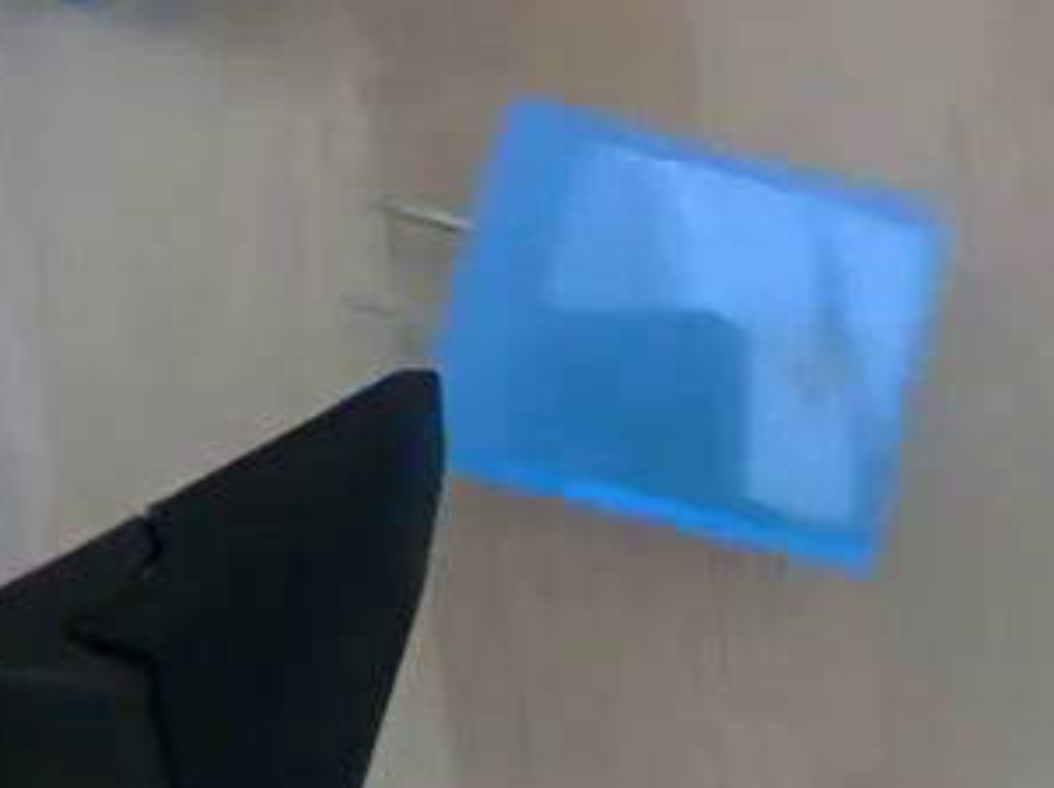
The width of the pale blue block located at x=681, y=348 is 2.1 in.
